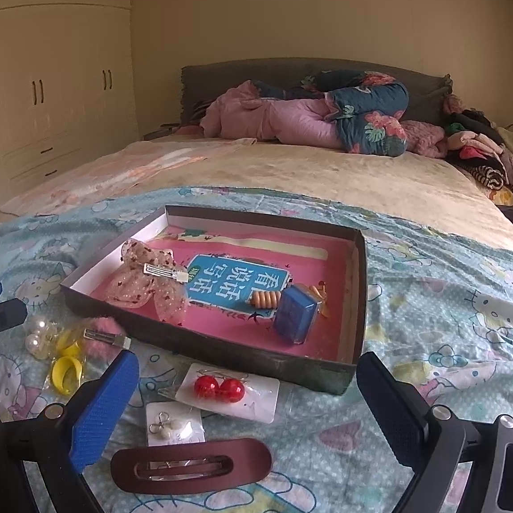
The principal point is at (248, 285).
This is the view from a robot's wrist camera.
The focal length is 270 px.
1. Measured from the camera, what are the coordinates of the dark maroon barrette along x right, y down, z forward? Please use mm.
(-34, 116, 138)
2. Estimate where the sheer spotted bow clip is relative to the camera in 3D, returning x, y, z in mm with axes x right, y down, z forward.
(-89, 6, 245)
